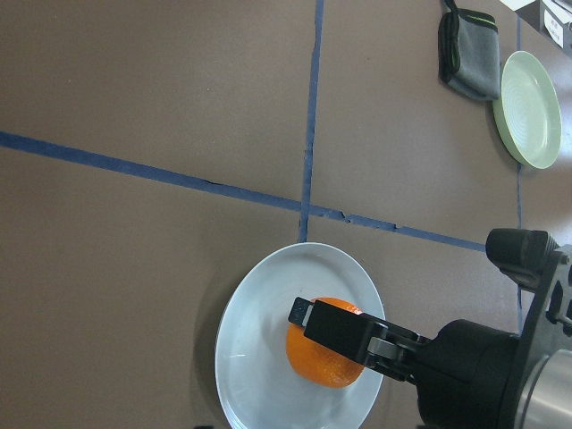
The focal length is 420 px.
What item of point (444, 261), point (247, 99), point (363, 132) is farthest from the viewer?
point (444, 261)

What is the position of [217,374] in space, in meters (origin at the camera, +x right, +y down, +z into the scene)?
(-0.054, 0.123, 0.324)

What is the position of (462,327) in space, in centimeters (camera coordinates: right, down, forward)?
(10.9, 6.9, 25.8)

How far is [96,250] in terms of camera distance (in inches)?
11.76

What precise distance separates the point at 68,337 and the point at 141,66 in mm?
210

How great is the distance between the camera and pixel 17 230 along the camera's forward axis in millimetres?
273

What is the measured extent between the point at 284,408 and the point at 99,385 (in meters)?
0.160

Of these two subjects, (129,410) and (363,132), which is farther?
(363,132)

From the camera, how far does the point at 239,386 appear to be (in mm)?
346

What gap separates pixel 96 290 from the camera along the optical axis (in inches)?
11.66

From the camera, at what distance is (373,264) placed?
0.450m

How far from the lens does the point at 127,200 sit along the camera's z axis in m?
0.314

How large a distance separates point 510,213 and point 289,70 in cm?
41.4

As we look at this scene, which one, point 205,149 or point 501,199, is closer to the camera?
point 205,149

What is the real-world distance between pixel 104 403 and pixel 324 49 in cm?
38.3

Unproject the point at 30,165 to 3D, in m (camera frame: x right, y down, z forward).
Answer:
(-0.173, -0.035, 0.281)

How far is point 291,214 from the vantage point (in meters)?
0.397

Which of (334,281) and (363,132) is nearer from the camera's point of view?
(334,281)

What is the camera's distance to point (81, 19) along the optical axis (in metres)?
0.308

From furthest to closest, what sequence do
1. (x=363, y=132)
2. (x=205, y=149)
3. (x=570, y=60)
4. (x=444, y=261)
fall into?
1. (x=570, y=60)
2. (x=444, y=261)
3. (x=363, y=132)
4. (x=205, y=149)

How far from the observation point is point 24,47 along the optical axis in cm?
28.6

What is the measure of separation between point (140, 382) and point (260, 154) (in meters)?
0.213

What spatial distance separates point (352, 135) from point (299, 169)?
0.084 meters
